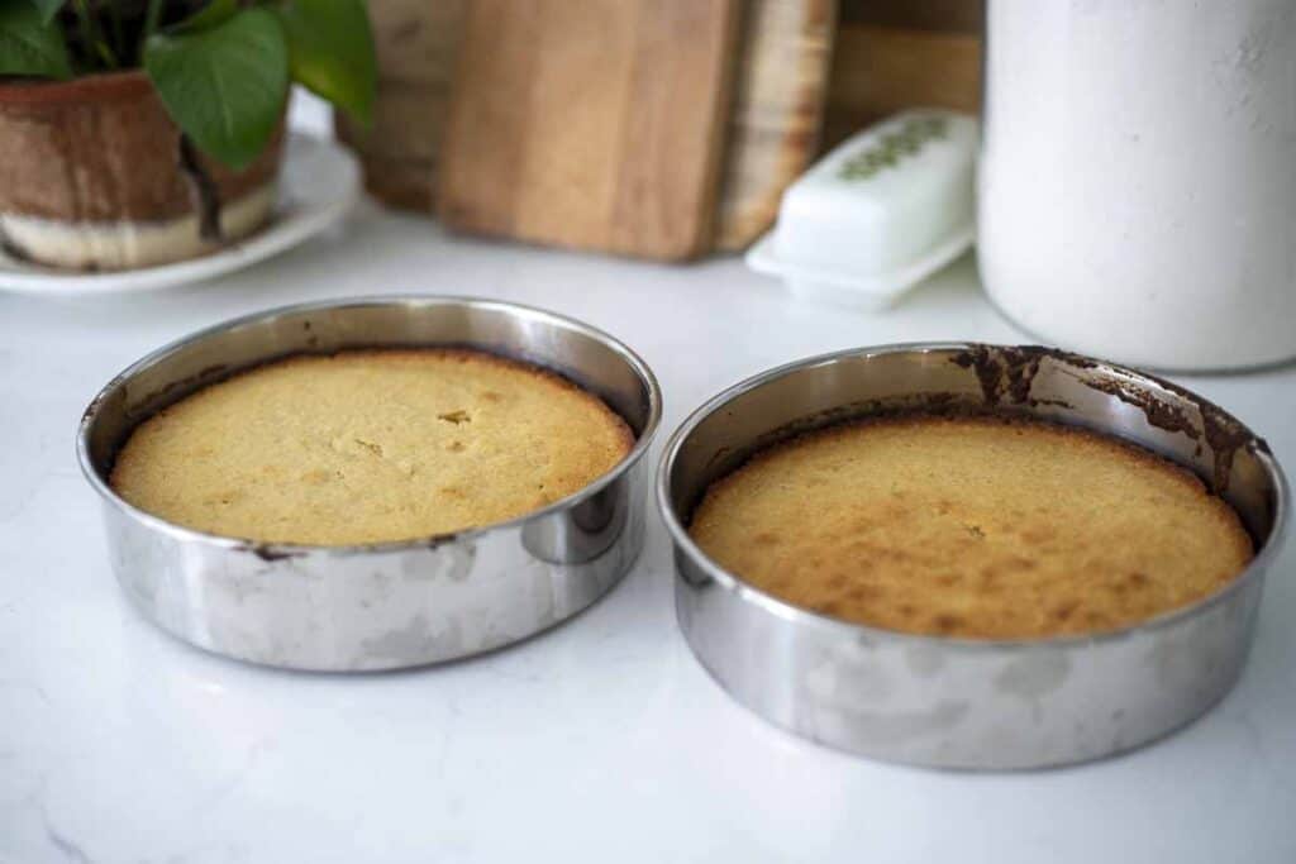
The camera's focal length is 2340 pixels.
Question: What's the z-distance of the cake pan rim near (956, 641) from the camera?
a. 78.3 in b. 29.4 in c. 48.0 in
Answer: b

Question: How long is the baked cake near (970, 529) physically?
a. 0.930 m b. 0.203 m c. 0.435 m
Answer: b

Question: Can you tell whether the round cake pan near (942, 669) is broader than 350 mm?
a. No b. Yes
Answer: a

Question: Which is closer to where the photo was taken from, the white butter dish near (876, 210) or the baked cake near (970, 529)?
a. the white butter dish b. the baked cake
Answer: b

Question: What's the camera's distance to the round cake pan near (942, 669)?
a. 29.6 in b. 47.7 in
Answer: a

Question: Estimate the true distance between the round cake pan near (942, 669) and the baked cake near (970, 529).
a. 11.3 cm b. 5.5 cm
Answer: a

